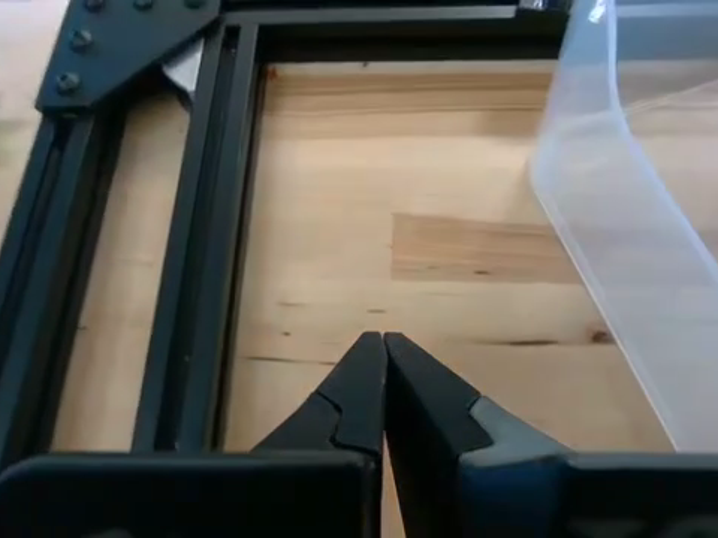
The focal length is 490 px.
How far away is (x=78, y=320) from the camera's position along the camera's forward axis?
0.160 m

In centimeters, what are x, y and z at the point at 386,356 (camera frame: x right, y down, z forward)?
(0.5, 1.6, 9.1)

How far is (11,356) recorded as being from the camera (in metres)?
0.144

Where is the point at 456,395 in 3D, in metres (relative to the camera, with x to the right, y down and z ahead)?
(0.015, 0.019, 0.074)

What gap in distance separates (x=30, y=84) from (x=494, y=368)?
0.217 metres

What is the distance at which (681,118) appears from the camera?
0.181m

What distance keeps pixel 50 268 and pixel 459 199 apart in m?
0.140

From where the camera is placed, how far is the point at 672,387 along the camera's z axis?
0.473ft

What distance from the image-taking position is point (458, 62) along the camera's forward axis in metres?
0.197

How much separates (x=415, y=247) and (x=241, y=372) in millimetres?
72

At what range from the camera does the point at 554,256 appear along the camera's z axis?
6.48 inches

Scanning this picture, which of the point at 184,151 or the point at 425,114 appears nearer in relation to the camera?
the point at 184,151

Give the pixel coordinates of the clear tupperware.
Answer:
(673,224)

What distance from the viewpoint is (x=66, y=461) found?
0.033m

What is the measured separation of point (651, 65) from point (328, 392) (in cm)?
18.2

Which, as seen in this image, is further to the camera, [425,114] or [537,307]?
[425,114]

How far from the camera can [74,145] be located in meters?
0.171
